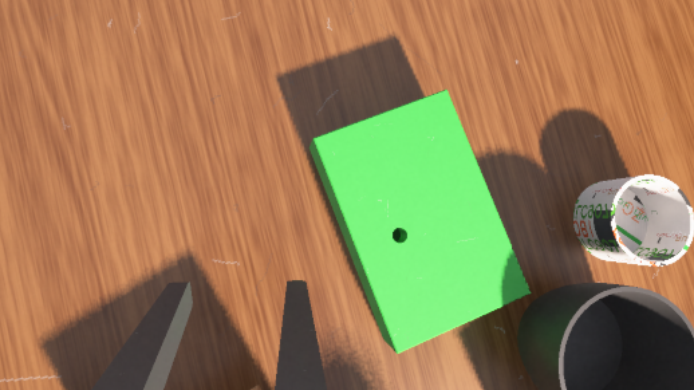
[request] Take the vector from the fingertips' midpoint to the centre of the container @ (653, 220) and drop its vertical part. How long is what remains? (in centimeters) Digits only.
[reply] 16
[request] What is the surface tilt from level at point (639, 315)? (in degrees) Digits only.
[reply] 82
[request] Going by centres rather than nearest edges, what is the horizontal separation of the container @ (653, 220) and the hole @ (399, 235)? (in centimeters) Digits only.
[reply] 11
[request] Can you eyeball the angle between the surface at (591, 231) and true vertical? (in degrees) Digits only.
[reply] 1
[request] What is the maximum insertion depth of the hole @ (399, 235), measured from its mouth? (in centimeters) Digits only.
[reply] 1
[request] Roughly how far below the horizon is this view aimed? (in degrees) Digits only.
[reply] 81
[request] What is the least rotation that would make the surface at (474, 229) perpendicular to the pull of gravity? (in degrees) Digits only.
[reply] 0
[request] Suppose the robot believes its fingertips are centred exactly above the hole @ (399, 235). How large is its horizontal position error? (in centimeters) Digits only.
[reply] 6
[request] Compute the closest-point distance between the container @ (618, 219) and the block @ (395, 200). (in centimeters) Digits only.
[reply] 4
